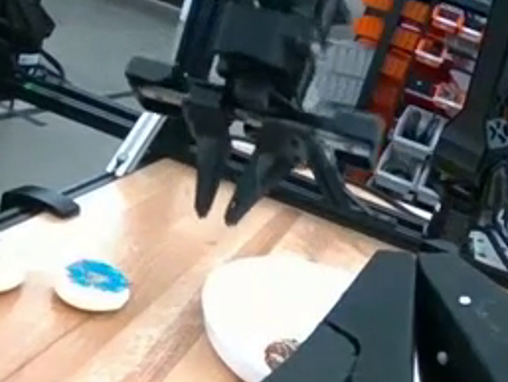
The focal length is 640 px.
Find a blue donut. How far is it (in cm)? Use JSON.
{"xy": [93, 274], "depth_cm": 45.2}
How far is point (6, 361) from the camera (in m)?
0.362
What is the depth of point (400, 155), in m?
2.418
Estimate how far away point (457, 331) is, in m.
0.073
